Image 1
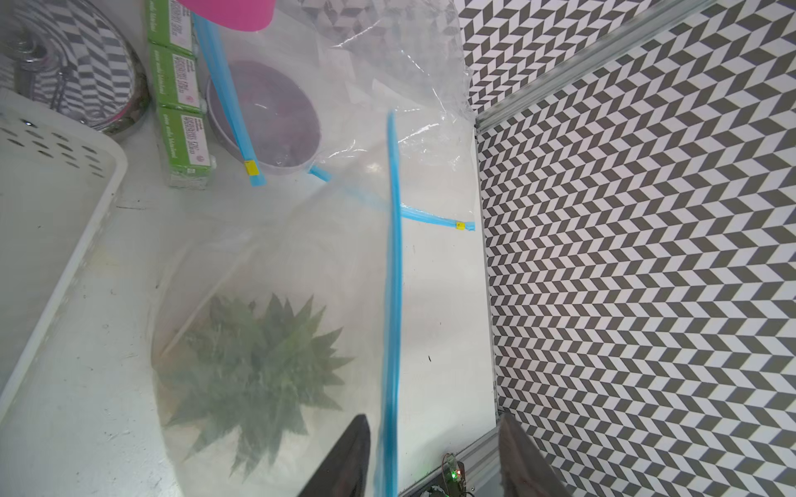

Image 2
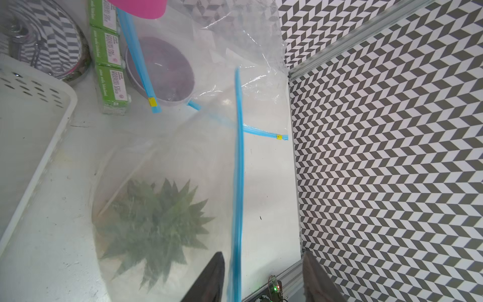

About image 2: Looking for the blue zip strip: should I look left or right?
left
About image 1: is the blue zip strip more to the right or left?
left
